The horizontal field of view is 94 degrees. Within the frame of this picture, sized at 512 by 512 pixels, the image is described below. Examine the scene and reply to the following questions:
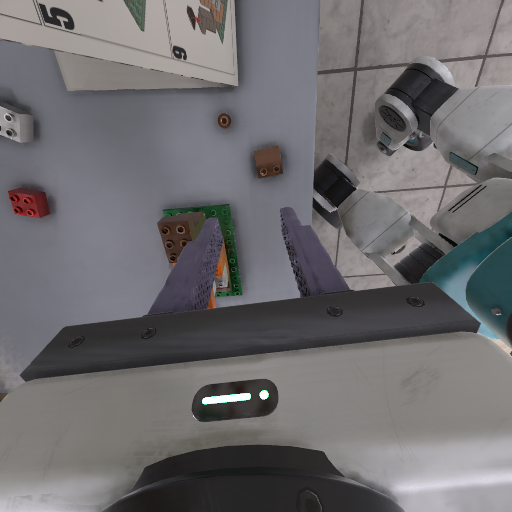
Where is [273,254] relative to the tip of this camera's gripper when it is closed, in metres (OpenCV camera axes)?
(0.033, 0.024, 0.168)

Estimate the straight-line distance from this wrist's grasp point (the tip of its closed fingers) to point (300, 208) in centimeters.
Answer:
15.4

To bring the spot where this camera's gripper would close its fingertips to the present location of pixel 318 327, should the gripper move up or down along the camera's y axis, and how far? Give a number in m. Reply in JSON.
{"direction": "down", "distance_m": 0.047}

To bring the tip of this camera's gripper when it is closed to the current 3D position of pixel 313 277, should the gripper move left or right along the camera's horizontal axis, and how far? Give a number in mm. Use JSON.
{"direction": "right", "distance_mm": 31}

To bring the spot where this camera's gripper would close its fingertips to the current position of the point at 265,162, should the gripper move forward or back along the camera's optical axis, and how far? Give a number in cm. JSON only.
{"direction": "forward", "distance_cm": 8.4}

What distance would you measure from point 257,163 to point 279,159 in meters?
0.027

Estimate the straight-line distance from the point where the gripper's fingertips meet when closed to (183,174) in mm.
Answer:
163

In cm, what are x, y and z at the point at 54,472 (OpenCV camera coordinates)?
(-3.8, 4.1, 4.5)

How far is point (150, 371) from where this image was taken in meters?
0.062

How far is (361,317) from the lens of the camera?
0.068m

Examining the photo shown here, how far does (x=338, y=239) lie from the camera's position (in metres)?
1.185

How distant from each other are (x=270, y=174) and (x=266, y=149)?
0.030 metres

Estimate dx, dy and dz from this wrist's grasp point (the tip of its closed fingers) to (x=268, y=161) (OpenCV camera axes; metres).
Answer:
(0.020, -0.090, 0.084)

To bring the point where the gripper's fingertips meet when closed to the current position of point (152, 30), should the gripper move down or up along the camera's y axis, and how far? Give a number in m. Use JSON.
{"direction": "up", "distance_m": 0.135}

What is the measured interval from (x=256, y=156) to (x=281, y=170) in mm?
36

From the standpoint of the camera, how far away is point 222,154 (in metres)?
0.302

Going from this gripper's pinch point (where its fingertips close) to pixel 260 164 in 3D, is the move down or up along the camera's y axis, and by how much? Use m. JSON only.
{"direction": "up", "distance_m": 0.086}

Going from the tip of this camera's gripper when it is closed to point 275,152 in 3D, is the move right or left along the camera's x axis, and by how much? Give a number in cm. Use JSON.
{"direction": "right", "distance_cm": 2.9}

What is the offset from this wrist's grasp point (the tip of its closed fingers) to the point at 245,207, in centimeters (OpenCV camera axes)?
(-1.0, -4.3, 13.0)

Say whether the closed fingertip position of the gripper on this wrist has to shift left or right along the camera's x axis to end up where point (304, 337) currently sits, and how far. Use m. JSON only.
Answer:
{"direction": "right", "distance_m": 0.018}
